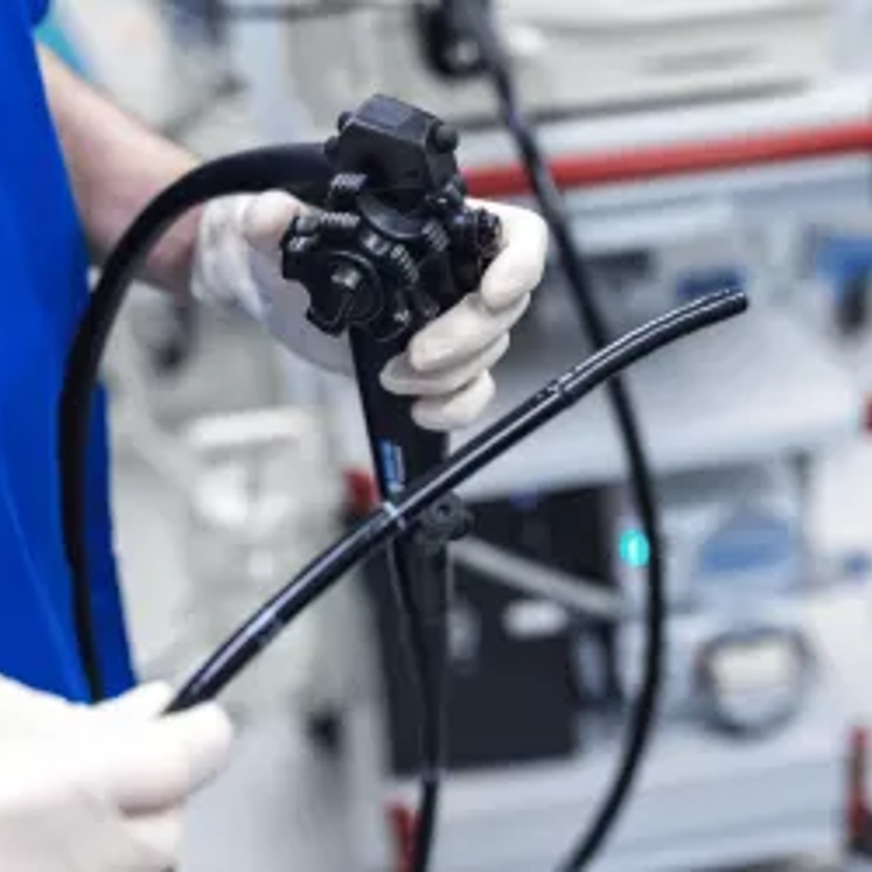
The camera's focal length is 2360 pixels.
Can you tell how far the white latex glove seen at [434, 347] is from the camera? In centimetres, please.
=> 94 cm.
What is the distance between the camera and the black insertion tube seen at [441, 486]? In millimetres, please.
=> 897 mm.
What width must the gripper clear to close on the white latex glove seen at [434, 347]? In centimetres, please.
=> 9 cm.
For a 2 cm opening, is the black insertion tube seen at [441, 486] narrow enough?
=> Yes.
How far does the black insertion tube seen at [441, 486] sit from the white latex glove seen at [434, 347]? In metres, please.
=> 0.07 m.
